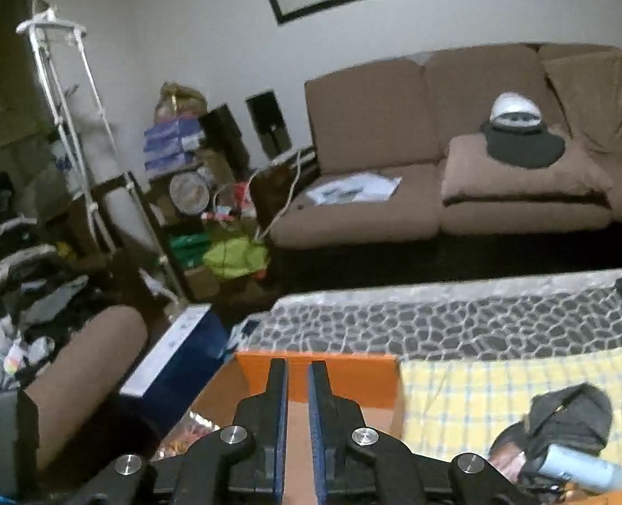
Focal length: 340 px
Am I right that the sofa at (522,217) is closer to the camera than the yellow checked cloth at (471,393), or not? Answer yes or no. Answer: No.
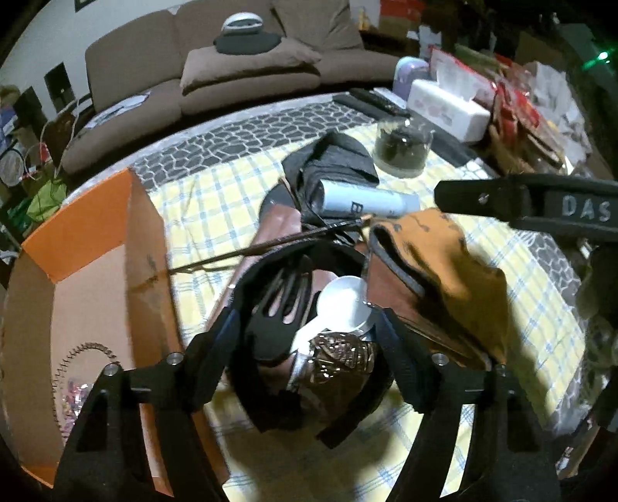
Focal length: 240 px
Am I right that the crinkly brown foil wrapper at (340,359) is closer to the camera than the spot at pixel (152,75), or not? Answer yes or no. Answer: Yes.
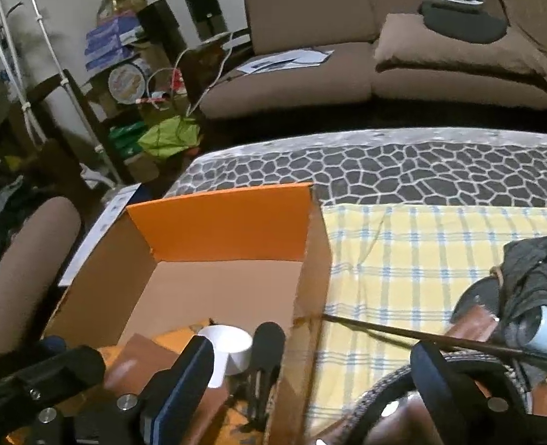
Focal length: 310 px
Am I right that the spot at pixel (405,432) is closer to the camera than the brown sofa at (453,89), or not? Answer yes or no. Answer: Yes.
